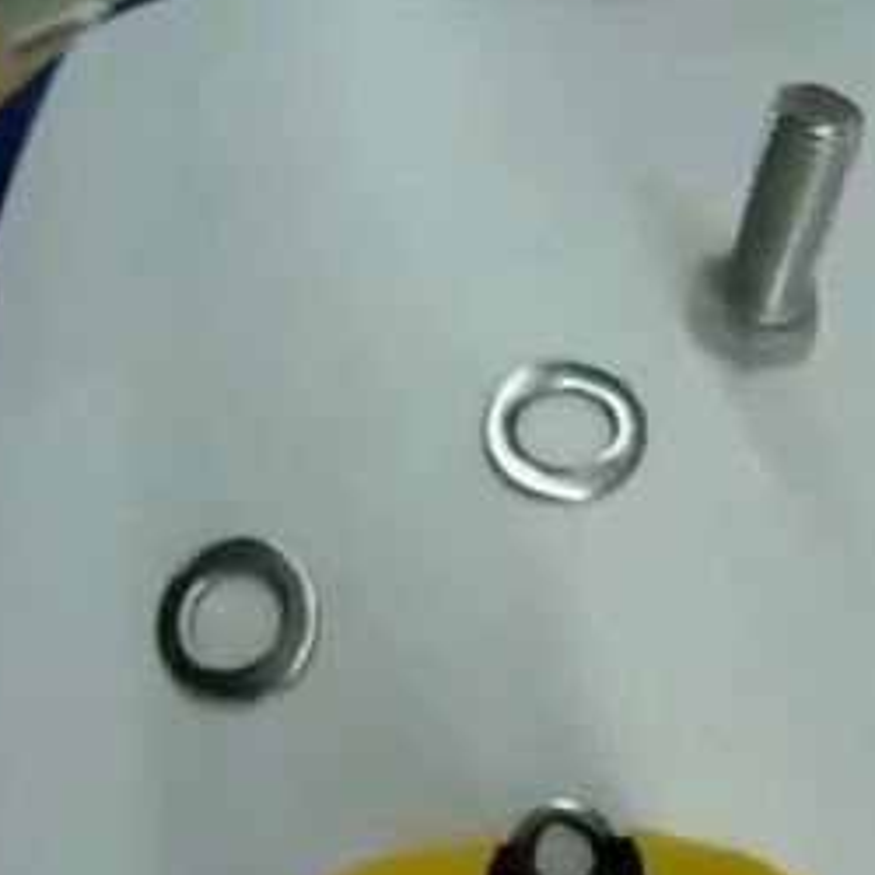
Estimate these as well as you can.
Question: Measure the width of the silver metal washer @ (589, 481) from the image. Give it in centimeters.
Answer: Close to 3.5 centimeters.

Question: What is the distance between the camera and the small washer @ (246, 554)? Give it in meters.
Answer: 0.149 meters or so.

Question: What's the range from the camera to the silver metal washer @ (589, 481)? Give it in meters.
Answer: I'd say 0.157 meters.

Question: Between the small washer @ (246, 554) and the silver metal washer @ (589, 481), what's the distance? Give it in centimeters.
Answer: Approximately 7.5 centimeters.

